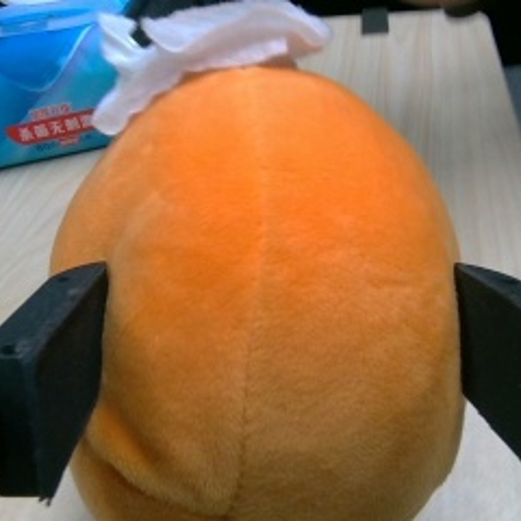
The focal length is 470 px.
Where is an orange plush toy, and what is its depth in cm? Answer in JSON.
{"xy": [257, 211], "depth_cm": 7.6}
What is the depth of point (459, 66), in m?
0.316
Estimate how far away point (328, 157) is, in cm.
8.3
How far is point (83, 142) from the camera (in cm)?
30.1
